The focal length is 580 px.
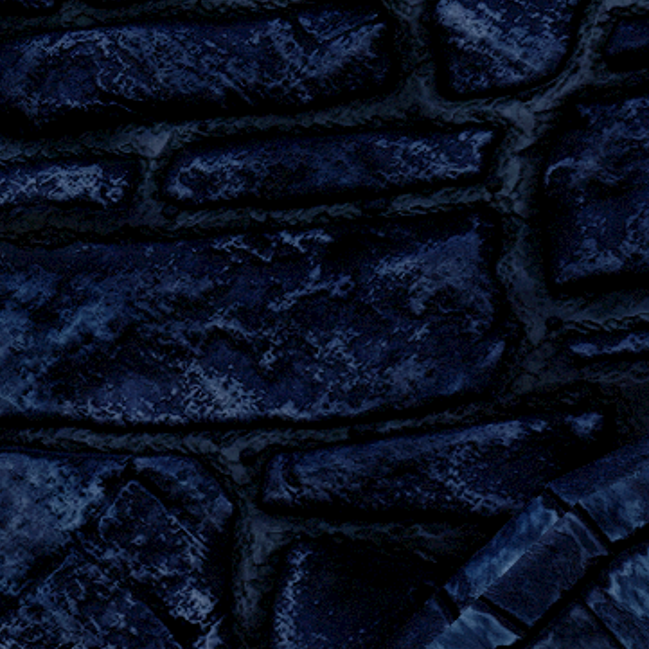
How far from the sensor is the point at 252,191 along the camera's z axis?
134 centimetres

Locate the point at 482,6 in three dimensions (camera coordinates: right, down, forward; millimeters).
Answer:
(357, -712, 1423)

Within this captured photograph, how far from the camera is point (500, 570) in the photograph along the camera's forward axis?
103cm

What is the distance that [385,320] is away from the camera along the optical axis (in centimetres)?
126

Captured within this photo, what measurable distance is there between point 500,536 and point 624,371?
1.41 ft

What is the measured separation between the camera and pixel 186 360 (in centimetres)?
126

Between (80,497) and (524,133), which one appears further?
(524,133)

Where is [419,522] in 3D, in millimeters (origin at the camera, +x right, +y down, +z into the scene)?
(195, 410, 1149)

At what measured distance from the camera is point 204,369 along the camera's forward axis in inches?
49.2

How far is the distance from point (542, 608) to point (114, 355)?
1011 mm

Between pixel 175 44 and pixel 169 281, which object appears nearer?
pixel 169 281

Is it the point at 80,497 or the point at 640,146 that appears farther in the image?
the point at 640,146

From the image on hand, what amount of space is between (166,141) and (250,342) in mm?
520

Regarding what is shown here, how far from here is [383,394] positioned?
1217 mm

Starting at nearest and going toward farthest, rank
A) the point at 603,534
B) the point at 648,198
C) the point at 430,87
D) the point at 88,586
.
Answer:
the point at 603,534 → the point at 88,586 → the point at 648,198 → the point at 430,87

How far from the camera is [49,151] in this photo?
140 cm

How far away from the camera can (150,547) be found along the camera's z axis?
3.81ft

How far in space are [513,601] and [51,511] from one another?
0.96 m

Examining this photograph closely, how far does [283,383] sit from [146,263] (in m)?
0.42

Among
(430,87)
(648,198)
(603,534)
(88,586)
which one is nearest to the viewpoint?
(603,534)

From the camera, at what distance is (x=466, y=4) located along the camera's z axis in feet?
4.68

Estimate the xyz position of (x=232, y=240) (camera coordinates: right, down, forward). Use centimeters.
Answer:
(-21, -18, 132)

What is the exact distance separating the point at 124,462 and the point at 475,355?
0.79 metres
